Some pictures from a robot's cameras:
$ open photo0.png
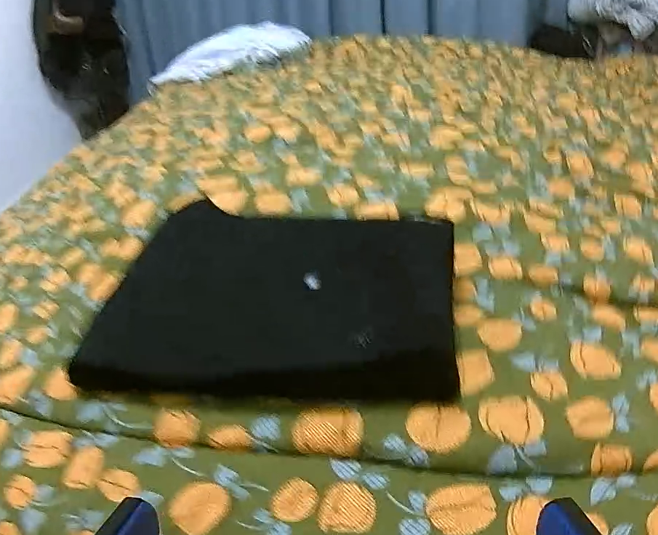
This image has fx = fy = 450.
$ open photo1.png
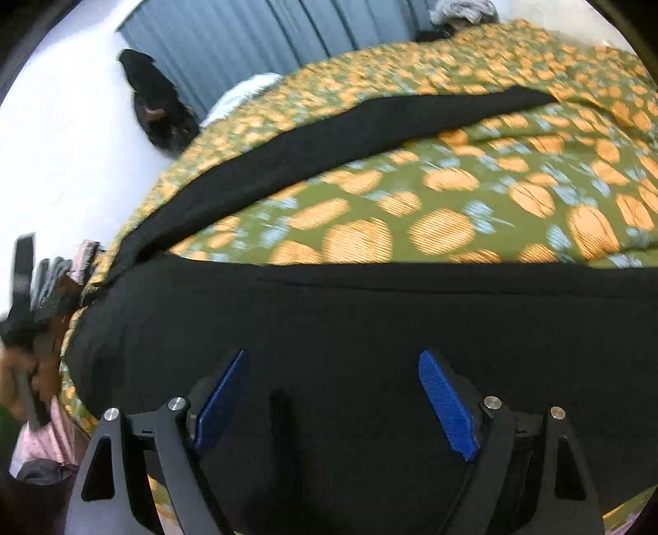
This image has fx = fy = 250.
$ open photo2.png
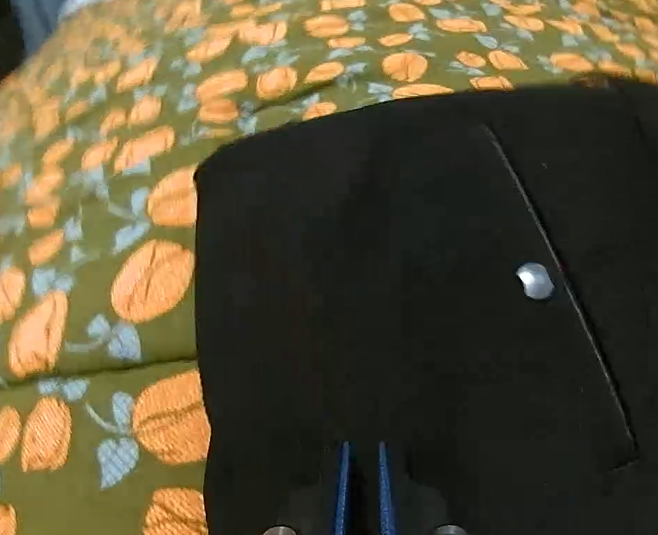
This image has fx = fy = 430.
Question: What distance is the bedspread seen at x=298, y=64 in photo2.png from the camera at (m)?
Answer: 0.328

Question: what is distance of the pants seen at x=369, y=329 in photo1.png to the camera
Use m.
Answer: 0.144

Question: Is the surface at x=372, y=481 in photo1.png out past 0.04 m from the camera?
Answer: Yep

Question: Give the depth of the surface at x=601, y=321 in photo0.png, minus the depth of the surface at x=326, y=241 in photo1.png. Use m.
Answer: 0.130

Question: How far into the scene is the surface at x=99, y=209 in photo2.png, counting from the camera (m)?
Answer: 0.239

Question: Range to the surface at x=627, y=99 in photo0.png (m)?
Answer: 0.885

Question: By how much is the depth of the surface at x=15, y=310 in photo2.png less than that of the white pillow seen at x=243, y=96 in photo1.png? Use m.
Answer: 0.746

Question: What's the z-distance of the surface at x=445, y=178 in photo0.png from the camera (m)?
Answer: 0.544

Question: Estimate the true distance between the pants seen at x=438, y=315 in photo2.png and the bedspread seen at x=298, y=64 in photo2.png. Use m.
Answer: 0.268

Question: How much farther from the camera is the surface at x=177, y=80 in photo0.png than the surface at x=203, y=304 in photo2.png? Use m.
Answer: 1.122

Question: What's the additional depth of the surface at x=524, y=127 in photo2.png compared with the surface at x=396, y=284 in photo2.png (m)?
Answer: 0.037

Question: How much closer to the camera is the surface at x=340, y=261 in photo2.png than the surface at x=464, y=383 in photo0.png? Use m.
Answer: 0.122

